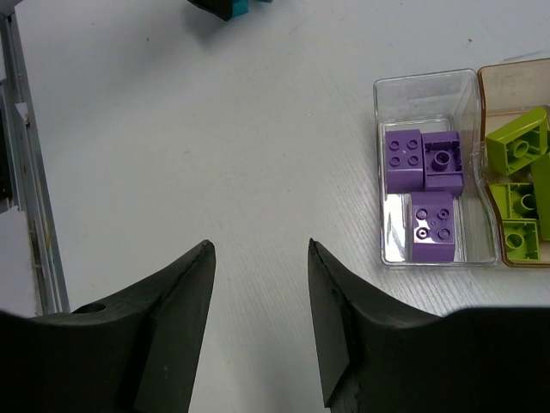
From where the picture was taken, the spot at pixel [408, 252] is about 300 mm away.
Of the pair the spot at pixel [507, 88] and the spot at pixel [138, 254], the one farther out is the spot at pixel [138, 254].
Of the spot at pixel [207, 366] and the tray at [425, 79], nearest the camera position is the tray at [425, 79].
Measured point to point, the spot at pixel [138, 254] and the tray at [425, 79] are 343 mm apart.
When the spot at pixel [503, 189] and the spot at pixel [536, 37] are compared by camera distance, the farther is the spot at pixel [536, 37].
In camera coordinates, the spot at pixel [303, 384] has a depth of 304 mm.
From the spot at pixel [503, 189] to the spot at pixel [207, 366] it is 315 mm.
